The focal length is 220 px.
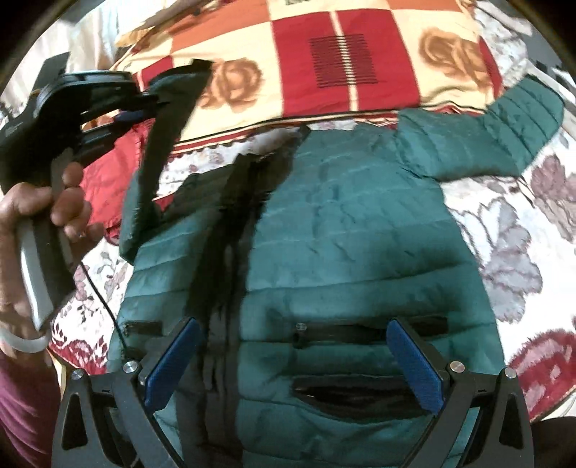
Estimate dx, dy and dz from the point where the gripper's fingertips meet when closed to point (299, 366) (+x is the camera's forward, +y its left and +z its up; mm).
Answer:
(15, -6, -42)

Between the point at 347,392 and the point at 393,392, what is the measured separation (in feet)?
0.100

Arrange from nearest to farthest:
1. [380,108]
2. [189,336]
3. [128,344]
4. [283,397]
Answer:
1. [189,336]
2. [283,397]
3. [128,344]
4. [380,108]

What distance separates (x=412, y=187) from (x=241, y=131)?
1.216 ft

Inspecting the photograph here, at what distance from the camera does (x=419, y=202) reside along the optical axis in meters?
0.181

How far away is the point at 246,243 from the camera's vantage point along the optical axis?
22.6 cm

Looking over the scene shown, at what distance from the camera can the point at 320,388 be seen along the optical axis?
0.426 feet

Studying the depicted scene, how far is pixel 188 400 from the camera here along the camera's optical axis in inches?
6.03

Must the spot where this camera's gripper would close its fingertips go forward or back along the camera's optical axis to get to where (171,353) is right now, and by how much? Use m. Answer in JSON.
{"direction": "back", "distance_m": 0.053}

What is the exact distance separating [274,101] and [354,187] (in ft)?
0.972

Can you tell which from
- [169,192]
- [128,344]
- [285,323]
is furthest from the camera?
[169,192]

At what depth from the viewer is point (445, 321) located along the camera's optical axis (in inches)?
4.73

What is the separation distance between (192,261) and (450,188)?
1.054 ft

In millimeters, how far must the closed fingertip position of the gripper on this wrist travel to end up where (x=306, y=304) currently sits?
39

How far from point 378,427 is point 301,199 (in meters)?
0.227

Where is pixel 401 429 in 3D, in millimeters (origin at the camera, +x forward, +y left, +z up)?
(95, -70, -110)

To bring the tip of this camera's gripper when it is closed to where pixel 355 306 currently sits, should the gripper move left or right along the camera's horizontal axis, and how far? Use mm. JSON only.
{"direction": "right", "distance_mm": 46}

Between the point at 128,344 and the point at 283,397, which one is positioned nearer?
the point at 283,397

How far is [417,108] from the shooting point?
0.309 m

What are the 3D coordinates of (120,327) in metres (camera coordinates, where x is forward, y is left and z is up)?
(0.248, 0.254, -0.107)

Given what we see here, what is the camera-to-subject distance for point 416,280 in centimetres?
14.4

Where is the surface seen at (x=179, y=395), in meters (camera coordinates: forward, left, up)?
(0.154, 0.100, -0.127)

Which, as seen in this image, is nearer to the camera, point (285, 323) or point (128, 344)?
point (285, 323)

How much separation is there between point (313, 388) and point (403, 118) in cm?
32.9

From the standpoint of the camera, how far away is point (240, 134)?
0.415m

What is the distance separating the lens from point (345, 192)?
22.5 centimetres

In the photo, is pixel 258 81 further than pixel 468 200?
Yes
